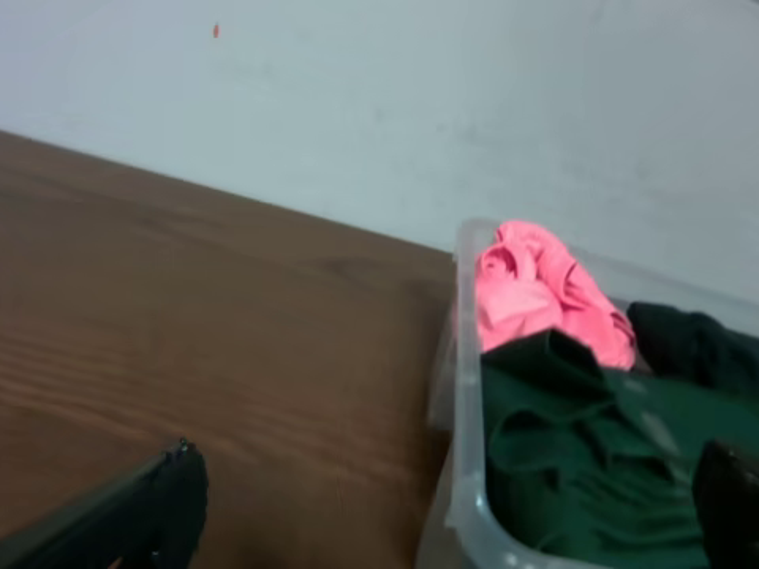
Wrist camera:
planar TCP move to the container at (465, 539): 0.9 centimetres to the right and 7.1 centimetres down
forward gripper travel left to the container: 3.9 centimetres
the pink garment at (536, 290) forward separation from the jaw tips along the tool axis: 23.7 centimetres
the pink garment offset left or right of the jaws: 6.5 centimetres to the right
